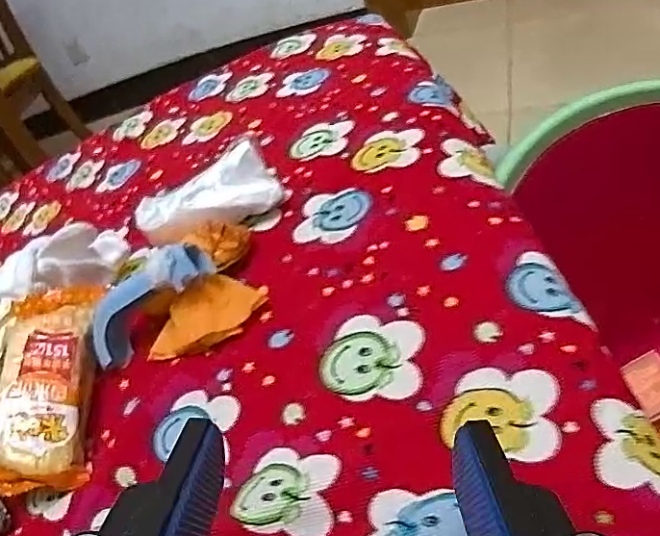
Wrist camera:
* **viewer distance to the spot at pixel (x=62, y=20) (m):** 1.9
* **viewer distance to the spot at pixel (x=571, y=130) (m):** 0.3
* **viewer distance to the spot at pixel (x=529, y=332) (m):** 0.2
* **viewer distance to the spot at pixel (x=58, y=59) (m):** 2.0
* **viewer distance to the spot at pixel (x=62, y=30) (m):** 1.9
* **viewer distance to the spot at pixel (x=602, y=21) (m):** 1.4
